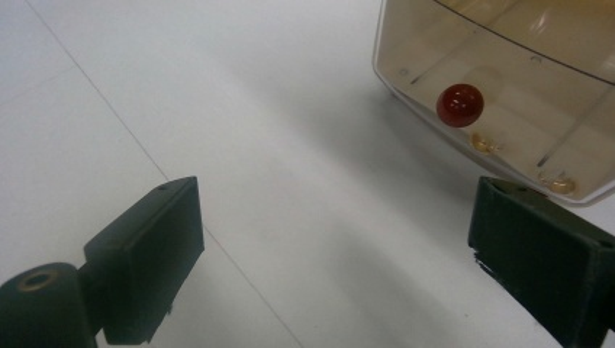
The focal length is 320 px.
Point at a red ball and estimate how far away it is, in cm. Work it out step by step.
Pixel: (460, 105)
Endpoints: (460, 84), (460, 126)
Span in pixels = 126 - 84 = 42 px
Physical span ~ 1.6 cm
Distance = focal length * physical span / span in pixels = 320 * 1.6 / 42 = 12.2 cm
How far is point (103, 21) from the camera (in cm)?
26.5
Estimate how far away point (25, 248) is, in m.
0.165
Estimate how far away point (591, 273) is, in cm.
6.1
